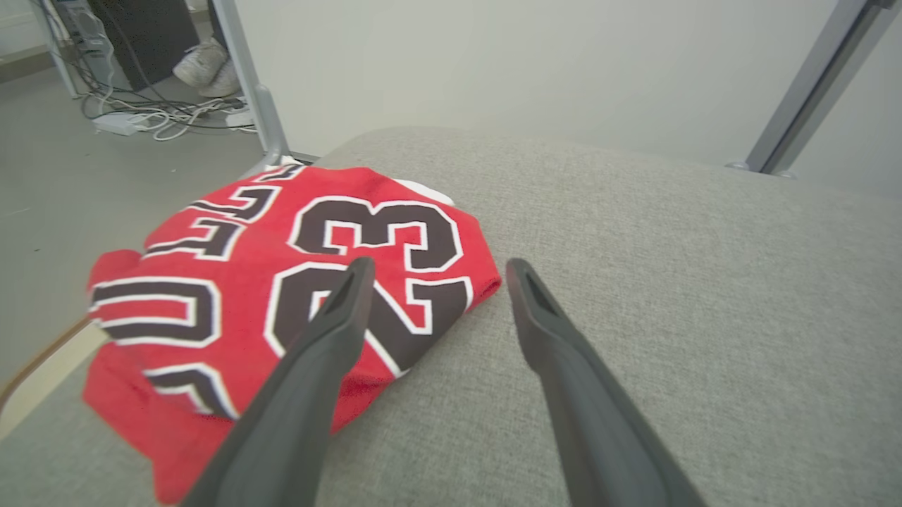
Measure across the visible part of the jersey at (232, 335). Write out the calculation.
Real span ≈ 18.5 cm
Edge pixels: (98, 413), (456, 206)
Apparent span = √((456 - 98)² + (413 - 206)²) = 414 px
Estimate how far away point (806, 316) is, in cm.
16.5
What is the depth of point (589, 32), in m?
0.50
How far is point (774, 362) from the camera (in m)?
0.15
